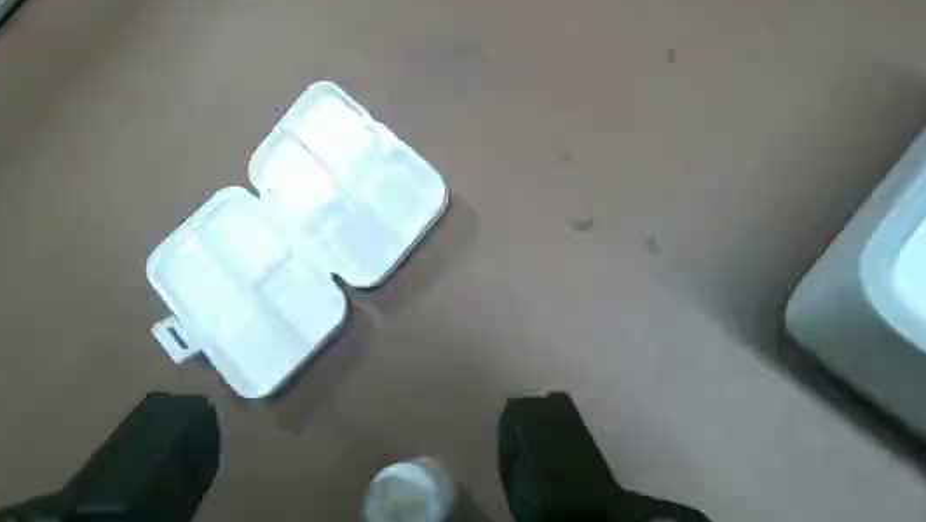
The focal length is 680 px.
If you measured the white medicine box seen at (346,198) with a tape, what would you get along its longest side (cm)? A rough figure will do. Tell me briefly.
Maybe 16 centimetres.
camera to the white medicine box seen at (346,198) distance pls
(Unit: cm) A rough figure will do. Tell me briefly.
37 centimetres from the camera.
